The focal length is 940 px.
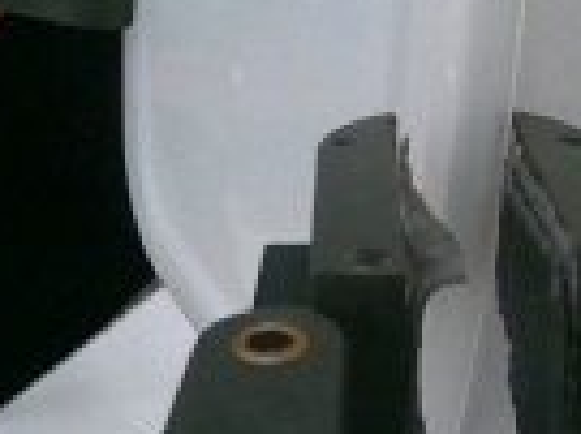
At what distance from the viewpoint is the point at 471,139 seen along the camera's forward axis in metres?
0.111

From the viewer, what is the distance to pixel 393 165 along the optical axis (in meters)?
0.093

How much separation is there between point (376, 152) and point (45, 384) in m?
0.566

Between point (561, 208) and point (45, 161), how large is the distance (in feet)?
4.046

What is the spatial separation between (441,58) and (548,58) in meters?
0.017

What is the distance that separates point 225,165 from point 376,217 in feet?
0.343

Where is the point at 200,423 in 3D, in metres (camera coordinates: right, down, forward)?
(-0.006, 0.013, 0.062)

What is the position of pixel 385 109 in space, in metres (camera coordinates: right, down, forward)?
(0.013, -0.015, 0.128)

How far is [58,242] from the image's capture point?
132.7cm

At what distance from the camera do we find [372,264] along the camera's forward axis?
0.077m

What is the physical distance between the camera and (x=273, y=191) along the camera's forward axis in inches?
6.71

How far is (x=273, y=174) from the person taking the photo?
0.559ft

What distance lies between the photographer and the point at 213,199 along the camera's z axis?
19.0 centimetres

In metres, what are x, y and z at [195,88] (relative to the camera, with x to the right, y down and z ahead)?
(-0.019, -0.027, 0.192)

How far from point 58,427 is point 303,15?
481 mm

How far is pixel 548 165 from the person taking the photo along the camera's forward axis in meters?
0.091

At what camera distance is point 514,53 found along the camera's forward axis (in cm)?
10.9
